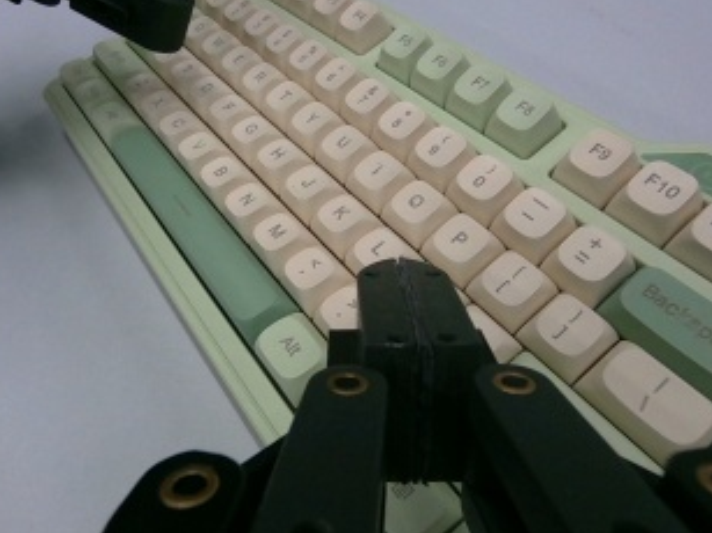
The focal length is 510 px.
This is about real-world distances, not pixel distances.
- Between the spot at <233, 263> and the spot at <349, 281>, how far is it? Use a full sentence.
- distance from the spot at <349, 281> to the spot at <233, 263> is roughly 1.5 in
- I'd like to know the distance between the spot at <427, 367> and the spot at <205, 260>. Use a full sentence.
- The real-world distance between the spot at <427, 367> and the spot at <205, 260> is approximately 4.1 in.
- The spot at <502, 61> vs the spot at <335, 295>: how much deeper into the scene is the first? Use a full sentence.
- The difference in camera distance, the spot at <502, 61> minus the spot at <335, 295>, is 3.4 in.
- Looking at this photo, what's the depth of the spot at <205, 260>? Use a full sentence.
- The distance between the lens and the spot at <205, 260> is 6.4 in.
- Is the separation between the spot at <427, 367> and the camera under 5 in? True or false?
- True.
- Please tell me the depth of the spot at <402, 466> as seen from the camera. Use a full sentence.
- Measured from the camera, the spot at <402, 466> is 3.0 in away.
